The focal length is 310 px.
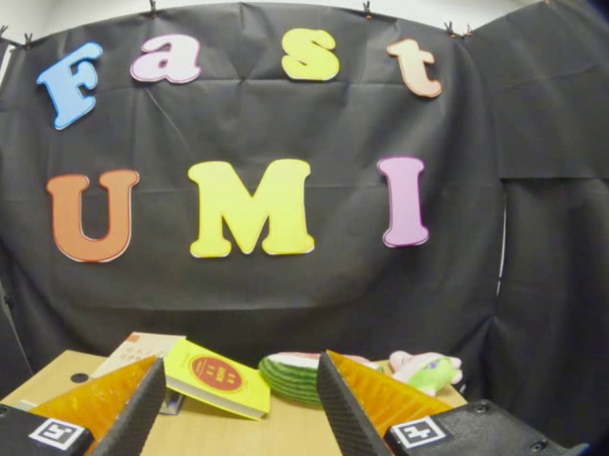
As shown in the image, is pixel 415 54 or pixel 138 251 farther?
pixel 415 54

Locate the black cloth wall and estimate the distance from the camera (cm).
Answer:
(240, 285), 86.9 cm

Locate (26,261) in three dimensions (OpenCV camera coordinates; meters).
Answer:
(-0.935, 0.122, 0.740)

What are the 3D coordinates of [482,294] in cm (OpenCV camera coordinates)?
(68.6, 26.6, 100.6)

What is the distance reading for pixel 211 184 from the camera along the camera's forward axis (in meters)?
0.857

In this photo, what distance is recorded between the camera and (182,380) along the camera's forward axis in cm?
52.2

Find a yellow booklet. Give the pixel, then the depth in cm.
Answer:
[216, 378], 59.4 cm

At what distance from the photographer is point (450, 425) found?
0.071 meters

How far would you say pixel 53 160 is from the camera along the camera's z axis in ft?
2.506

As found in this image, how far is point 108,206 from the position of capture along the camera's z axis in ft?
2.643

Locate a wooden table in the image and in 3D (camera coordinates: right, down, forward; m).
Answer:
[232,455], at (-0.110, 0.509, 0.434)

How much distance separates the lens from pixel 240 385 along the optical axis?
1.998 ft

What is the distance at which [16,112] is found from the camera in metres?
0.717

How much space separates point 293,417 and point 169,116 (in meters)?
1.006

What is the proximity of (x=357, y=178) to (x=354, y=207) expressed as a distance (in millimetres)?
100

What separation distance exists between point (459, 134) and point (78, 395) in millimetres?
1218

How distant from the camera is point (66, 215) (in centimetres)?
78.1

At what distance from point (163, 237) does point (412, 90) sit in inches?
39.94

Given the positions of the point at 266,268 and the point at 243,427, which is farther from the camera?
the point at 266,268

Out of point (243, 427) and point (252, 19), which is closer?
point (243, 427)
